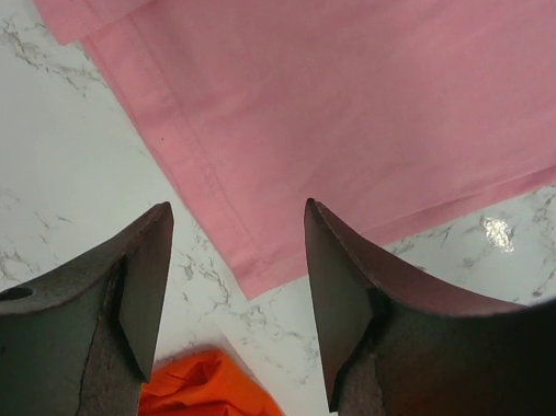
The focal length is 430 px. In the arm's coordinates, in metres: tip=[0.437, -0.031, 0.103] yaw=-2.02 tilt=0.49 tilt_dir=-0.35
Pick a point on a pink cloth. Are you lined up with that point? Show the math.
Pink cloth: at (370, 54)
Where the gripper would land: (246, 129)
Error right in the picture ≈ 0.061 m
Error up in the picture ≈ 0.041 m
Picture right, in the arm's axes = (cos(yaw), sin(yaw)) = (cos(-2.02), sin(-2.02)) = (-0.434, -0.901)
Picture up, in the arm's axes = (-sin(yaw), cos(yaw)) = (0.901, -0.434)
Move = error right × picture right + error up × picture up = 0.061 × (-0.434, -0.901) + 0.041 × (0.901, -0.434) = (0.010, -0.073) m
Target = tip + move = (0.437, -0.031) + (0.010, -0.073) = (0.447, -0.104) m
Length of the move = √(0.010² + (-0.073)²) = 0.074 m
Lined up (within 0.02 m)? 0.074 ≥ 0.02, so no
